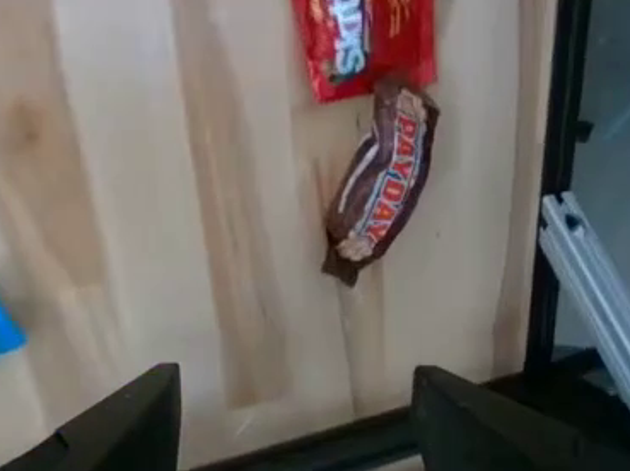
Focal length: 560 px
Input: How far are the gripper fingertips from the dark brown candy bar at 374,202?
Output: 14.9 centimeters.
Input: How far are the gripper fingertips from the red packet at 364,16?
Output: 18.4 centimeters.
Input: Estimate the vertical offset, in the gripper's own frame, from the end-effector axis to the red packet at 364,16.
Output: 8.5 centimeters up.
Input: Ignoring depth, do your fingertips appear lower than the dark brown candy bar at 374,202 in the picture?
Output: Yes.
